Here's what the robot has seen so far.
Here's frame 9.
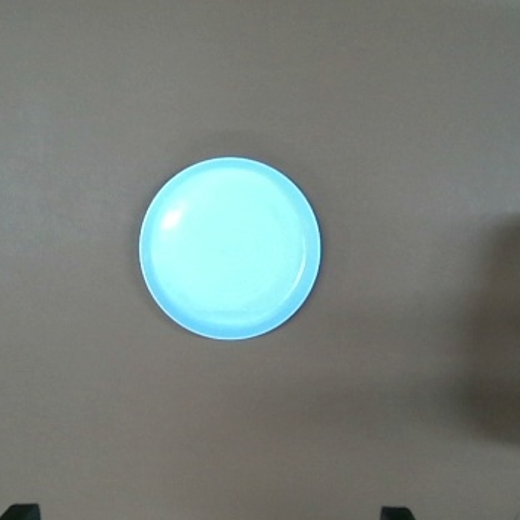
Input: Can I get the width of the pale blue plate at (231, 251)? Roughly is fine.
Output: 188mm
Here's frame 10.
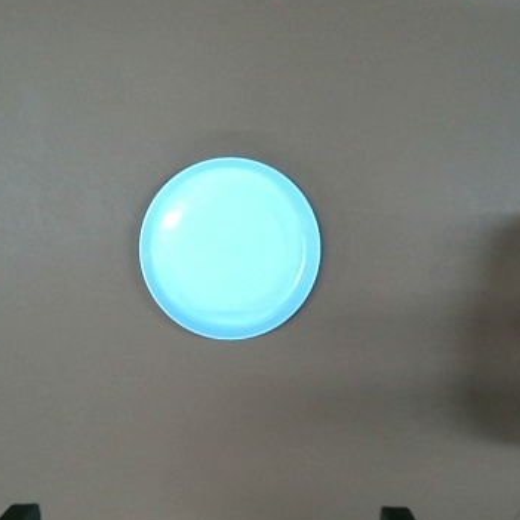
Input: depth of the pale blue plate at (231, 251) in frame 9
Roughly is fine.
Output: 602mm
